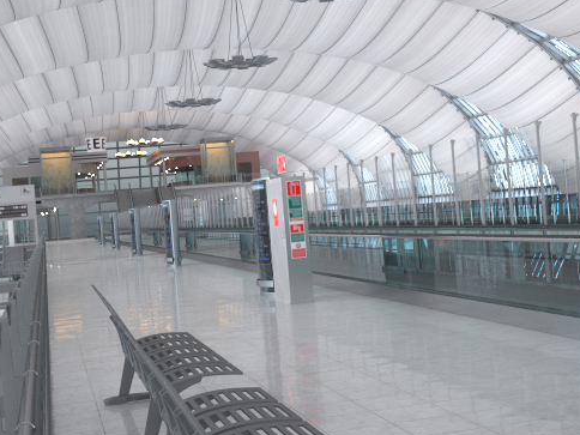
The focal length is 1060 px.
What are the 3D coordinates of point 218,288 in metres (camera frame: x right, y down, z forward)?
(-1.31, 1.30, 19.82)

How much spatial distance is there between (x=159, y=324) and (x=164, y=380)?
11039 mm

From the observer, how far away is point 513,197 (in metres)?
14.1

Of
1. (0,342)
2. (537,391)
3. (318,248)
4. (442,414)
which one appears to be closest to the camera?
(0,342)

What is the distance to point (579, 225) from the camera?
11.8 metres

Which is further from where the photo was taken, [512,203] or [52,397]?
[512,203]

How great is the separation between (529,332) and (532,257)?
76 cm

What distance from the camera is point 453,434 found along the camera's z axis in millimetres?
6048

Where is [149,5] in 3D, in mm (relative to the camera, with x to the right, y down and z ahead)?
(-7804, -11795, 59177)

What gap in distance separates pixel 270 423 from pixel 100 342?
826cm

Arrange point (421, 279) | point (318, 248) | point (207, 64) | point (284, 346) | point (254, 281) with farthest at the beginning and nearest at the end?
point (207, 64), point (254, 281), point (318, 248), point (421, 279), point (284, 346)

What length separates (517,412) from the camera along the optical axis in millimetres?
6469

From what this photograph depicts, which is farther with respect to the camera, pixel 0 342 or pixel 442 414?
pixel 442 414

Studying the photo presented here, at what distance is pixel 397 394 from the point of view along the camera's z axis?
24.4ft

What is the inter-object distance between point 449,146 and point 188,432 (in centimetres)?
1273

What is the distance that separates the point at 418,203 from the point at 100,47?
47572 millimetres

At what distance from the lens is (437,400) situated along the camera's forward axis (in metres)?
7.08

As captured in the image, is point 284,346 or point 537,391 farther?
point 284,346

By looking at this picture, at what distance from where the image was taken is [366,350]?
32.1 feet

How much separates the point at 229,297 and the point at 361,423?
10.9 metres

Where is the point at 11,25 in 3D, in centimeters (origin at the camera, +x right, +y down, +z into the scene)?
(-1487, -1027, 5738)

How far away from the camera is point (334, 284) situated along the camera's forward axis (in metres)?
17.2

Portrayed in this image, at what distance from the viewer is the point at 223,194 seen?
37.3 metres
